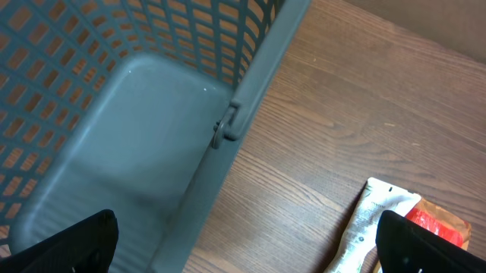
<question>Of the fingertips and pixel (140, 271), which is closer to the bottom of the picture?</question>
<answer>Pixel (140, 271) is closer to the bottom edge than the fingertips.</answer>
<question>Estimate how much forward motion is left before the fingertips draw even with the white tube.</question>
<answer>About 8.6 in along the axis.</answer>
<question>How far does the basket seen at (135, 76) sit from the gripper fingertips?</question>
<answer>Distance is 15.8 in.</answer>
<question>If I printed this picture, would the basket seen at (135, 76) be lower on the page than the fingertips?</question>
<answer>No.</answer>
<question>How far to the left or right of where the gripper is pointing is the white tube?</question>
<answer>From here, 8.2 in right.</answer>
